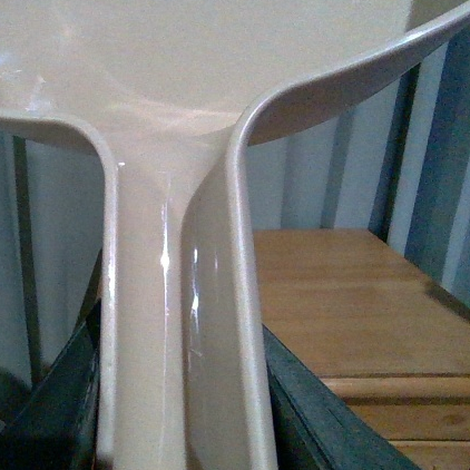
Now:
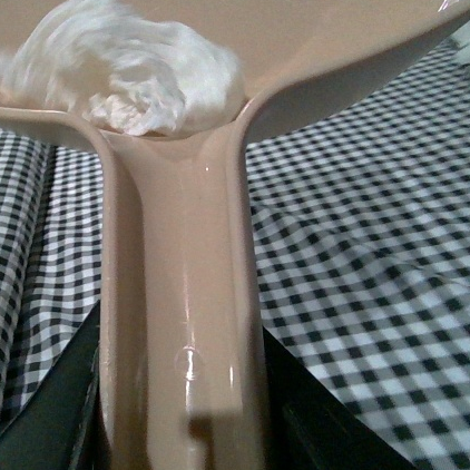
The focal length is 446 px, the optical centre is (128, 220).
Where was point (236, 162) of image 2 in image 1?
moved
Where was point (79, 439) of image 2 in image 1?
on the gripper
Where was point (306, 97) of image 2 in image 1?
on the gripper
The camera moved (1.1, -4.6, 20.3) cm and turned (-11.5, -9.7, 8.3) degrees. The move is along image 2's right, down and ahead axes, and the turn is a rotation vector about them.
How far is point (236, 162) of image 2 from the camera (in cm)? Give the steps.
Same point in image 1: it moved, so can't triangulate
Depth ≈ 9.0 cm
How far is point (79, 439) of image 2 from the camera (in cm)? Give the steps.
Same point in image 1: it moves with the camera, so can't triangulate
Depth ≈ 6.5 cm
